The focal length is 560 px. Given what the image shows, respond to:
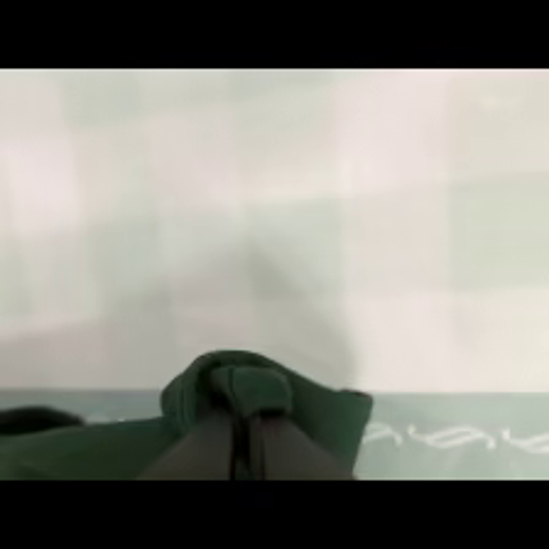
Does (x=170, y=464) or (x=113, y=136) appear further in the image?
(x=113, y=136)

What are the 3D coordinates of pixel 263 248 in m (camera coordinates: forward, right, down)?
(0.231, 0.010, -0.023)

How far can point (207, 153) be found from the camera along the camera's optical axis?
0.753ft

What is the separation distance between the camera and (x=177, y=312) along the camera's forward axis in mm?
253

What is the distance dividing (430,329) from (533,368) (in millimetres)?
38

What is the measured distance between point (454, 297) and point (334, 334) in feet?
0.158

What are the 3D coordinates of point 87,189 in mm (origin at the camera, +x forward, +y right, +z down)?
(255, -69, -53)

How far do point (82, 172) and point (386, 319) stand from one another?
14.8 centimetres

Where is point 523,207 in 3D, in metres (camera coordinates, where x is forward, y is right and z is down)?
(0.192, 0.097, -0.034)

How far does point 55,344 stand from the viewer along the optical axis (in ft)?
0.941

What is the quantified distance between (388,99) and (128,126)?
0.353 ft

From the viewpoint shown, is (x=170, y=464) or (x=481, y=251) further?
(x=481, y=251)

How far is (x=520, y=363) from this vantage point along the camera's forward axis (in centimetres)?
20.5

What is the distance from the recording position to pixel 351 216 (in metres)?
0.214

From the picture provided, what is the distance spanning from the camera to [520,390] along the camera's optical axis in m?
0.207

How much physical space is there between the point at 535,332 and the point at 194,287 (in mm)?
134

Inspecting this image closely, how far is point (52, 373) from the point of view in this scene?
29.3 centimetres

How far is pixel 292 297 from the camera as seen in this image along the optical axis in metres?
0.231

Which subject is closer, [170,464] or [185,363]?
[170,464]

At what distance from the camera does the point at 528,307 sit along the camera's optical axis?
0.199 metres

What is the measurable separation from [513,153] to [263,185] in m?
0.089
